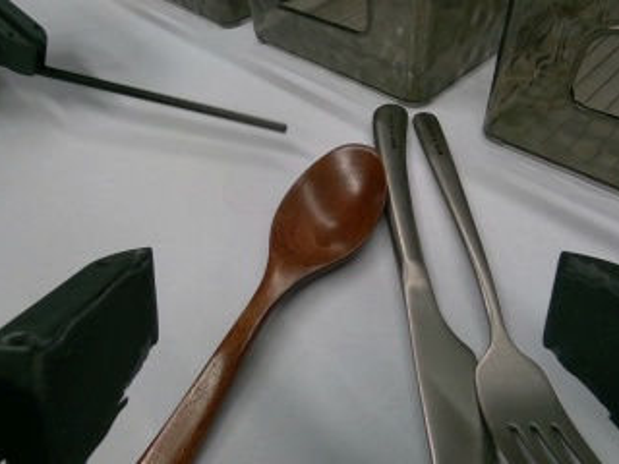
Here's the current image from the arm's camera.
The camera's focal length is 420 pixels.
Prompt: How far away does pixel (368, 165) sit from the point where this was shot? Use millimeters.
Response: around 176 mm

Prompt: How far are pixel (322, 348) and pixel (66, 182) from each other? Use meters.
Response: around 0.170 m

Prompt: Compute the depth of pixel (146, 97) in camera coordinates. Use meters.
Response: around 0.244 m

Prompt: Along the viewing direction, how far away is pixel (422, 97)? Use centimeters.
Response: around 22.4 cm

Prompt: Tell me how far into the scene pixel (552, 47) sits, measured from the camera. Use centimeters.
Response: around 16.0 cm

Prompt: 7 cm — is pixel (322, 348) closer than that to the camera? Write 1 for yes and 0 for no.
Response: 0

